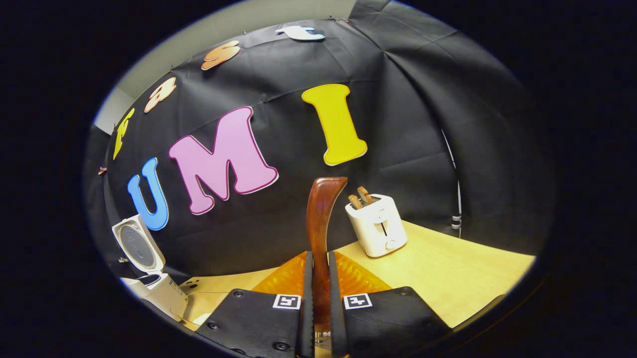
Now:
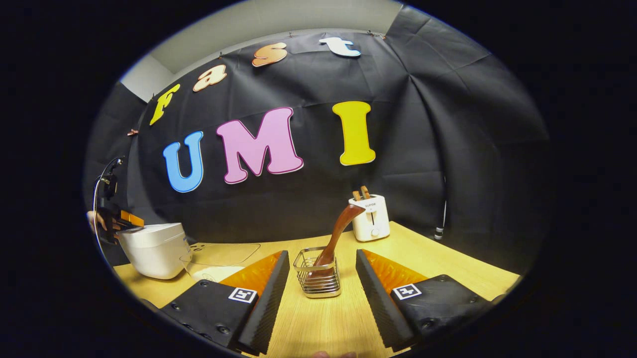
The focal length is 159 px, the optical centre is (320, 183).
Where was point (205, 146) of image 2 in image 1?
[162, 174]
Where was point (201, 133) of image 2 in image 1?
[155, 159]
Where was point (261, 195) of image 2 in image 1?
[238, 222]
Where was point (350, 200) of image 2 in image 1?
[347, 208]
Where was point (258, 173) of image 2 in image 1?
[225, 196]
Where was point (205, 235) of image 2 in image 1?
[197, 270]
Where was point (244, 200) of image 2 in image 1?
[220, 230]
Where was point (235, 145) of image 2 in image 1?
[191, 167]
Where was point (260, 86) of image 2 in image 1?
[212, 90]
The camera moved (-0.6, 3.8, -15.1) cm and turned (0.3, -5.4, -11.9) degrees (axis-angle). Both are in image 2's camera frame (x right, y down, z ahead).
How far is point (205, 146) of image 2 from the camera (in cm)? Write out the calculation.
Match in image 1: (162, 174)
Lens distortion: too large to triangulate
Estimated depth ≈ 59.8 cm
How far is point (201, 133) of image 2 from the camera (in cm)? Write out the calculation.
Match in image 1: (155, 159)
Lens distortion: too large to triangulate
Estimated depth ≈ 58.5 cm
